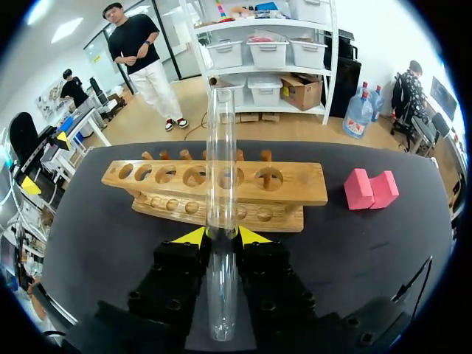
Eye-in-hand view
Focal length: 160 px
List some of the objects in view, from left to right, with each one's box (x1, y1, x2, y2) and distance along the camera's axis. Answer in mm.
1. wooden test tube rack: [102, 150, 327, 232], 104 mm
2. white plastic storage bin: [206, 41, 243, 69], 985 mm
3. white metal shelf: [206, 53, 331, 76], 1046 mm
4. white plastic storage bin: [221, 74, 246, 106], 1323 mm
5. white metal shelf: [235, 91, 325, 115], 1386 mm
6. white plastic storage bin: [246, 41, 288, 69], 865 mm
7. white plastic storage bin: [248, 75, 282, 106], 1198 mm
8. brown cardboard box: [280, 74, 322, 111], 1084 mm
9. white plastic storage bin: [290, 40, 327, 69], 821 mm

